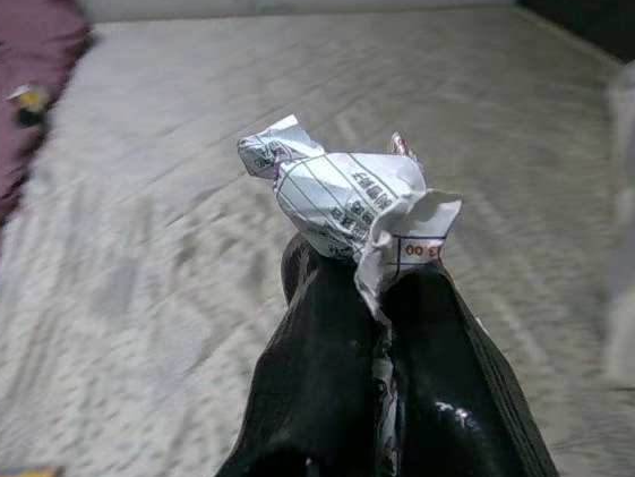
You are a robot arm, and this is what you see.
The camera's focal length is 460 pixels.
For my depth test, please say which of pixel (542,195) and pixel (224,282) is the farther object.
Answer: Looking at pixel (542,195) and pixel (224,282), the one further back is pixel (542,195).
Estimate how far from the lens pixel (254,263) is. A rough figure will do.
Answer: The distance between the lens and pixel (254,263) is 55 cm.
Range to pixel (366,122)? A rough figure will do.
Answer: The depth at pixel (366,122) is 81 cm.
